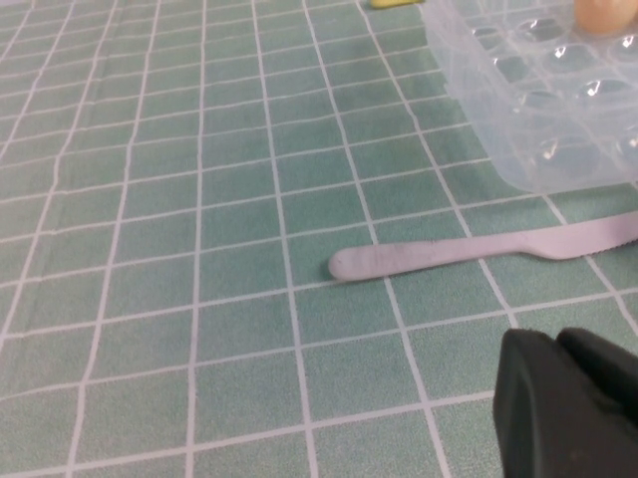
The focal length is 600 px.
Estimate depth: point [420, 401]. roughly 252 mm
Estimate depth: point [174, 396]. roughly 272 mm
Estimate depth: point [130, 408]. roughly 270 mm
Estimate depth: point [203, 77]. roughly 507 mm
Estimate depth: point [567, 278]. roughly 292 mm
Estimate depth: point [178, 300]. roughly 317 mm
